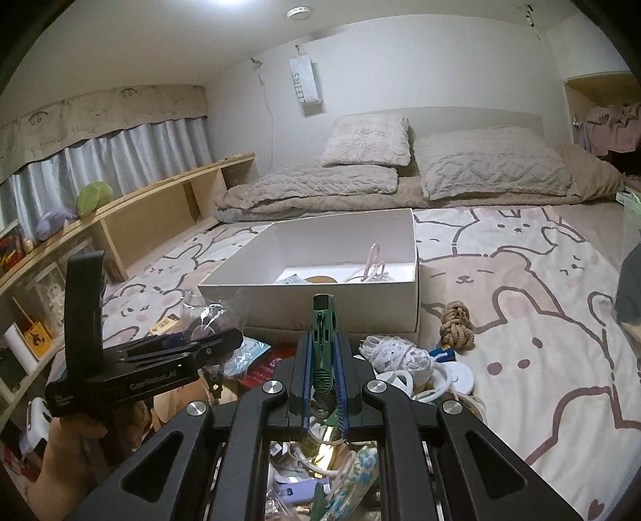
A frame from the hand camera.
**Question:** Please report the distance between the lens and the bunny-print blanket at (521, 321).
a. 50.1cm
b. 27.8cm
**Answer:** b

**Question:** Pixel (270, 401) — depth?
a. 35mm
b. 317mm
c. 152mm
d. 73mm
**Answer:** d

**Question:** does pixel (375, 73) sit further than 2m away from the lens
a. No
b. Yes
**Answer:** a

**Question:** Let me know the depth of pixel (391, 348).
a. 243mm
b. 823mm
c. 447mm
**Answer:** a

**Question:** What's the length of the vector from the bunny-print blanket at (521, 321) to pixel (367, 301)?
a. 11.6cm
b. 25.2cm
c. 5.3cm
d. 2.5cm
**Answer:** b

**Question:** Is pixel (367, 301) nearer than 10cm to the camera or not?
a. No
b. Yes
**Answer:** a

